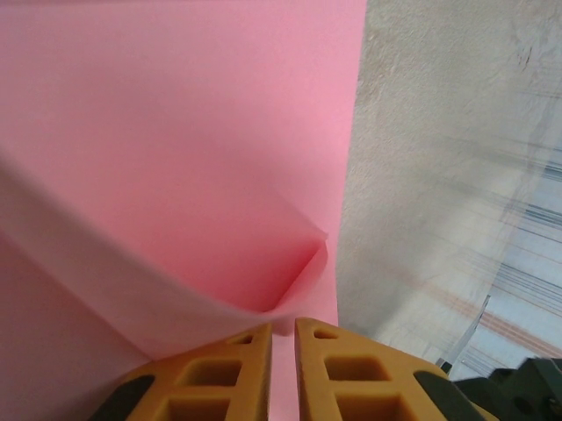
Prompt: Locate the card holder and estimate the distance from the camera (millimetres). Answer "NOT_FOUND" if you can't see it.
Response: NOT_FOUND

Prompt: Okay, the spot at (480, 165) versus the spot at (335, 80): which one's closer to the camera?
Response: the spot at (335, 80)

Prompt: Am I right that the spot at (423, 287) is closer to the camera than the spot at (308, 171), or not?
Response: no

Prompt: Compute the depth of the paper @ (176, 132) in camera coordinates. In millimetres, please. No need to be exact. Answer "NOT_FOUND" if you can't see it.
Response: roughly 54 mm

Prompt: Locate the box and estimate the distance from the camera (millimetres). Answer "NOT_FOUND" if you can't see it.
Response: NOT_FOUND

